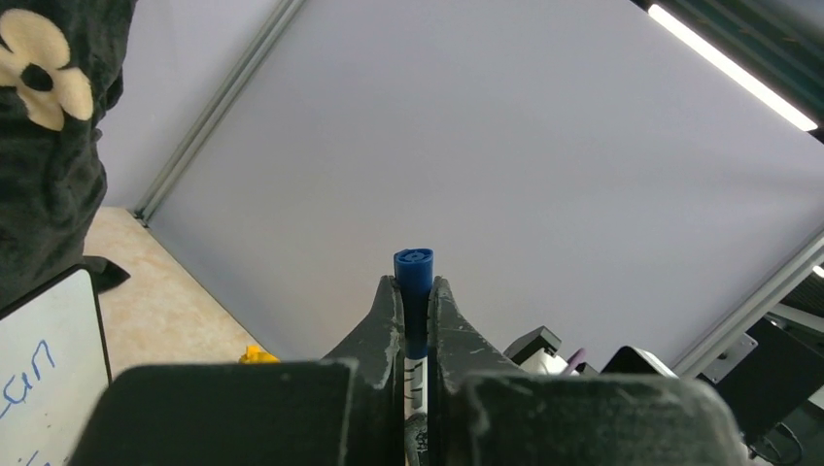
Input: Relative to the TCP, is the board located at (55, 373) off to the right? Format: JSON
Output: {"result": false}
Input: Is the gap between the fingertips and the blue marker smaller than 0.05 m? Format: JSON
Output: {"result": true}
Input: Forward distance along the gripper's axis, fingertips to the board located at (55, 373), in meters? Format: JSON
Output: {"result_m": 0.067}
